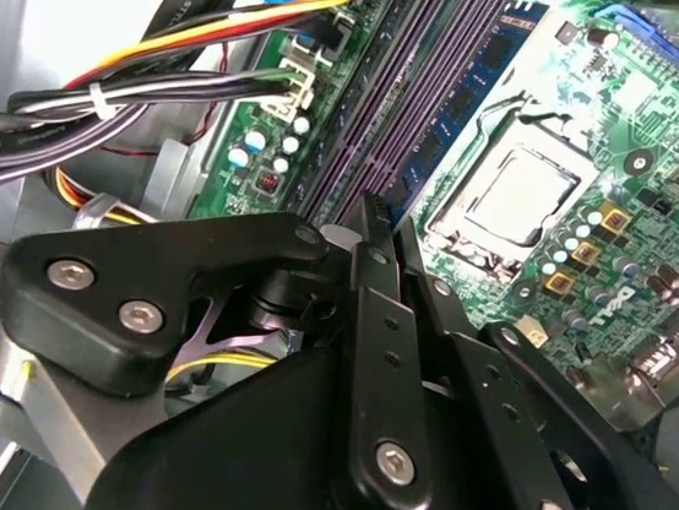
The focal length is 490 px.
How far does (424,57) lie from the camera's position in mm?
175

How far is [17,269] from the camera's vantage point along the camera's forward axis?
0.231 feet

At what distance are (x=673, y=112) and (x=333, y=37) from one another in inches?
5.57

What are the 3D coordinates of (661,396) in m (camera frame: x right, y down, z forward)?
(0.158, 0.070, 0.234)

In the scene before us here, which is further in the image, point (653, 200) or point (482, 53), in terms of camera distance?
point (653, 200)

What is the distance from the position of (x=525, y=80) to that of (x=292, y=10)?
9.8 centimetres

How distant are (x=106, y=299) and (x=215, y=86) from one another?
84 millimetres

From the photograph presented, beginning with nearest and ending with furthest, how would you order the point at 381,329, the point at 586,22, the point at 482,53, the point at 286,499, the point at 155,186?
the point at 286,499 → the point at 381,329 → the point at 482,53 → the point at 586,22 → the point at 155,186

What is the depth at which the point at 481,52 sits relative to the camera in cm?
15.2

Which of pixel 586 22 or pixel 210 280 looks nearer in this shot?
pixel 210 280

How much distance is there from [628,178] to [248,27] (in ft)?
0.55

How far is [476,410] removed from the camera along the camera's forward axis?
0.278 ft

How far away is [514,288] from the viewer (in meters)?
0.23

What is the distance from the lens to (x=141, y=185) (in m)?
0.21

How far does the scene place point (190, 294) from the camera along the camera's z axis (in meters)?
0.09

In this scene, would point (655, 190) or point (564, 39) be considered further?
point (655, 190)

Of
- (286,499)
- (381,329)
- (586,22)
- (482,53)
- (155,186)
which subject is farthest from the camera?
(155,186)

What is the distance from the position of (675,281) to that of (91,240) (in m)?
0.25

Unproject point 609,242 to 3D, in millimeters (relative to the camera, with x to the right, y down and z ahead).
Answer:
(124, -6, 220)

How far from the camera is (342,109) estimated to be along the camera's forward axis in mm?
180

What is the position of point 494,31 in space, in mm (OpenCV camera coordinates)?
(48, -69, 150)

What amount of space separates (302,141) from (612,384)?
200 mm

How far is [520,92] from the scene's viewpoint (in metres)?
0.18
